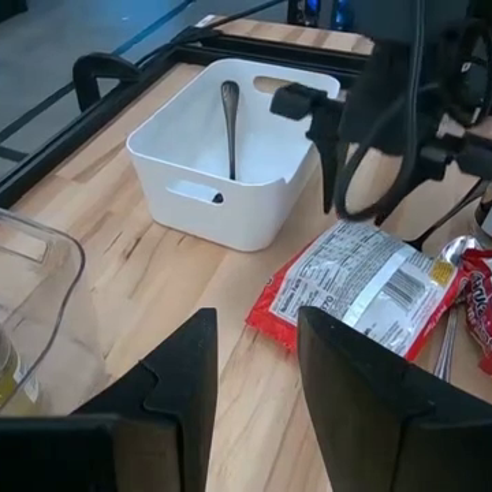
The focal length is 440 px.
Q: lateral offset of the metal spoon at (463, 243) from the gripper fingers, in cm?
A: 18.4 centimetres right
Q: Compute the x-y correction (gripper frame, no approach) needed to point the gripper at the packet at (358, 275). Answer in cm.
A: 8.3 centimetres right / 6.5 centimetres down
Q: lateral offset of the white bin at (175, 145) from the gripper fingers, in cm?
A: 5.8 centimetres left
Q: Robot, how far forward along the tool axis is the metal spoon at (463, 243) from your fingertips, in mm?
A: around 241 millimetres
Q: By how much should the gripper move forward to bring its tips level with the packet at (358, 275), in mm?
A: around 185 millimetres
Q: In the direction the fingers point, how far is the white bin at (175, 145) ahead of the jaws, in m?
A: around 0.351 metres
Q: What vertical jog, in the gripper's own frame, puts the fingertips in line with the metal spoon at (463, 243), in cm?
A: 6.1 centimetres down
